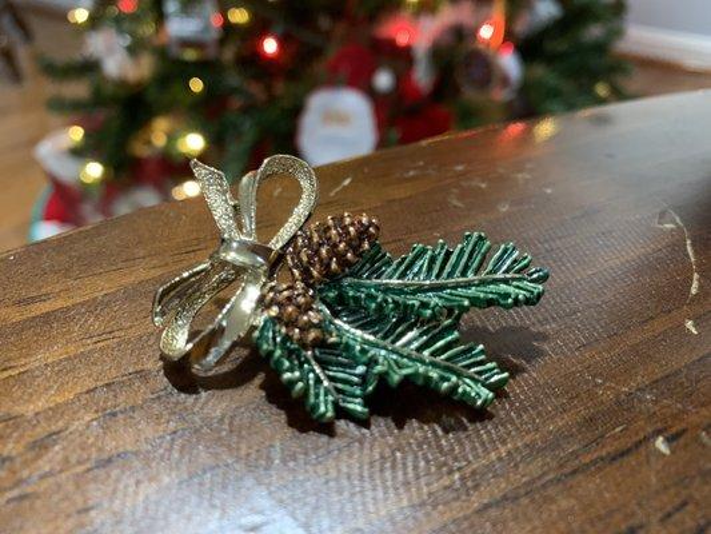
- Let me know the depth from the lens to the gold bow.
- roughly 15.6 centimetres
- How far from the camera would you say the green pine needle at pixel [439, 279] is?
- roughly 15.5 centimetres
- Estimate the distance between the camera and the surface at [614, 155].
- roughly 21.2 centimetres
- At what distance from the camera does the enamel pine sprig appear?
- roughly 15.6 centimetres
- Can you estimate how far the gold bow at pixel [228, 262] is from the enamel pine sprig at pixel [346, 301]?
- roughly 1.7 centimetres
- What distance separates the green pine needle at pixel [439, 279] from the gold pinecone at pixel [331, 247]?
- roughly 1.5 centimetres
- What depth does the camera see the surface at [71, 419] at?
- roughly 14.3 centimetres
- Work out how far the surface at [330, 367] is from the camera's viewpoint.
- roughly 14.8 centimetres
